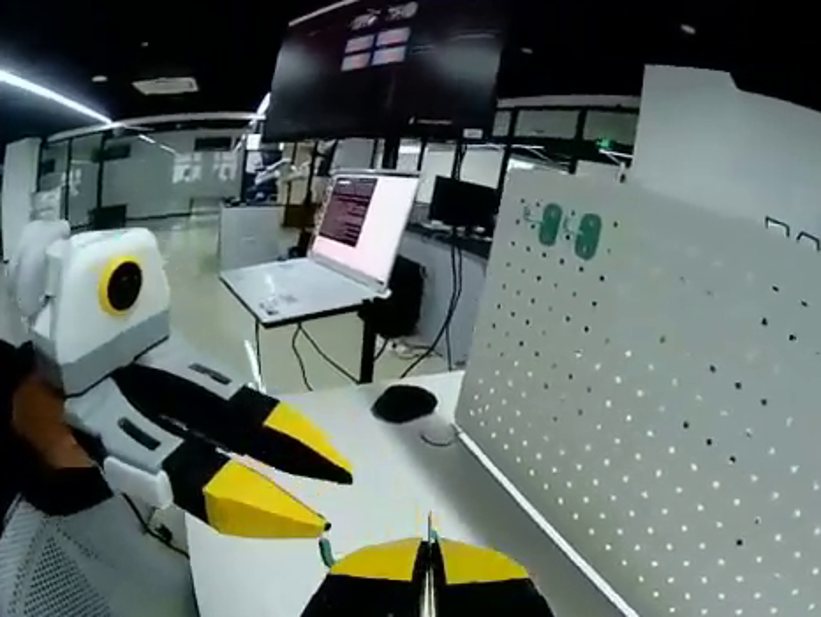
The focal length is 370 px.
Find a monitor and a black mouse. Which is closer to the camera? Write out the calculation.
Monitor: pixel (369, 205), depth ≈ 73.8 cm
Black mouse: pixel (404, 402), depth ≈ 57.8 cm
Compare the depths: 57.8 < 73.8
Answer: black mouse
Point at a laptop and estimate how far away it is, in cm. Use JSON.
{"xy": [344, 270], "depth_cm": 79.2}
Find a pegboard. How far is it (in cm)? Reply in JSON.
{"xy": [732, 423], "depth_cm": 20.7}
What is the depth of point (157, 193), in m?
4.223
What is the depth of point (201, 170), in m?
4.464
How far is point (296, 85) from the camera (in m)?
0.639
